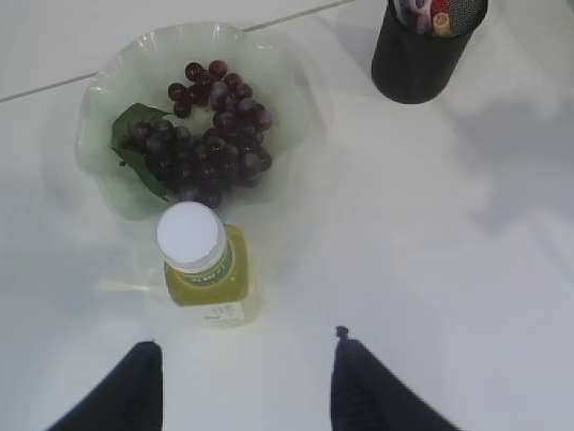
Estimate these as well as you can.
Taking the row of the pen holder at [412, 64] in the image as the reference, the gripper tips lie below it.
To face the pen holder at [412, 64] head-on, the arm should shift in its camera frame up.
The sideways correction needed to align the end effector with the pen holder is 156 millimetres to the right.
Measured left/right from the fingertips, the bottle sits 22 millimetres to the left.
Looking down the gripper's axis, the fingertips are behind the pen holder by 411 millimetres.
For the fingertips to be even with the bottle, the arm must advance 203 millimetres.
